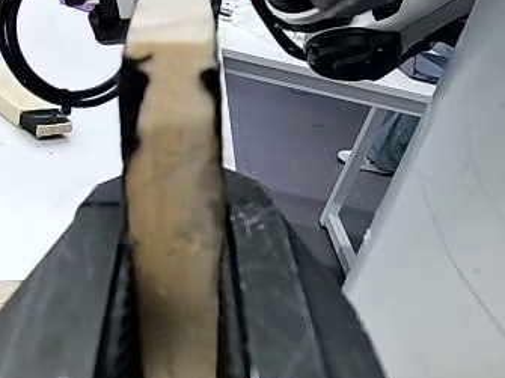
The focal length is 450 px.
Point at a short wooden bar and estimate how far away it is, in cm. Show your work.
Location: (174, 225)
Edges: (128, 245), (224, 242)
Size in pixels = √((224 − 128)² + (245 − 242)²) = 96 px
Real size ≈ 1.4 cm
Depth = focal length × real size ÷ size in pixels = 450 × 1.4 ÷ 96 = 6.6 cm
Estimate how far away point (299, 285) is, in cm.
6.1
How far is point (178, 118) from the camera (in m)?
0.068
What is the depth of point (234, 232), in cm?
6.8
